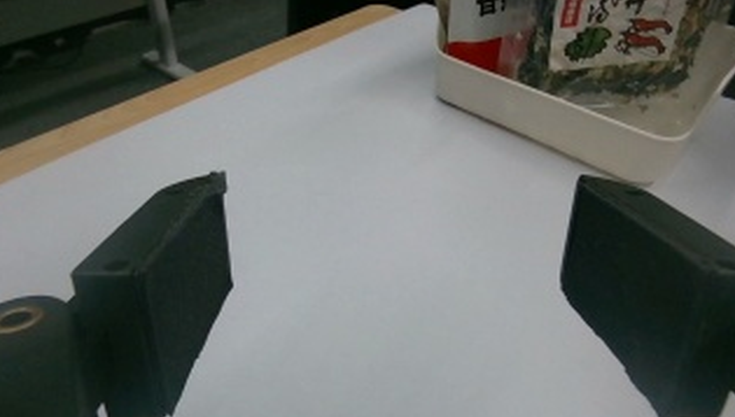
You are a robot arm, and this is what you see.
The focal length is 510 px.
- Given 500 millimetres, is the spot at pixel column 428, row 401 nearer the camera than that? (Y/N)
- Y
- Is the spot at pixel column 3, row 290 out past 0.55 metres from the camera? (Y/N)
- N
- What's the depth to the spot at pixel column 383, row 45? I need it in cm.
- Depth: 59.5 centimetres.
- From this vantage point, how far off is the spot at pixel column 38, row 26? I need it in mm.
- It's 1526 millimetres away.
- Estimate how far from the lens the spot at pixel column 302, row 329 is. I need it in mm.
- 284 millimetres or so.
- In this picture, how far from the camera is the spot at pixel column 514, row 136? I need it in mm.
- 452 millimetres or so.
